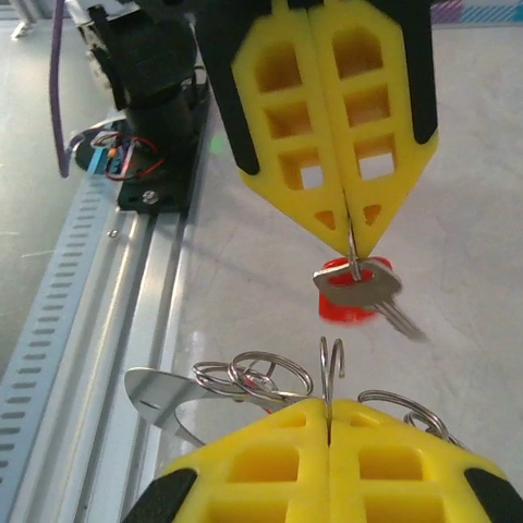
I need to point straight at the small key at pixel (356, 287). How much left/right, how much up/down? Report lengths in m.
0.009 m to the right, 0.009 m up
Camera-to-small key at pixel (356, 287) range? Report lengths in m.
0.130 m
